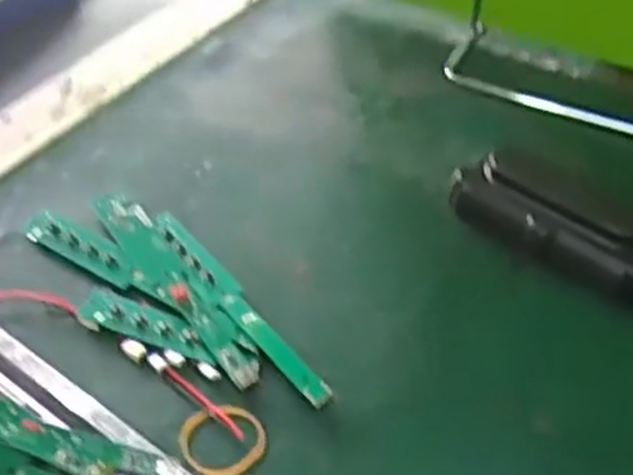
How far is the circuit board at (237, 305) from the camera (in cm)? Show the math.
Opposite edges: (156, 221), (330, 400)
Real size ≈ 11.3 cm
Size in pixels = √((330 − 156)² + (400 − 221)²) = 250 px
Focal length ≈ 920 px
Distance = focal length × real size / size in pixels = 920 × 11.3 / 250 = 41.6 cm
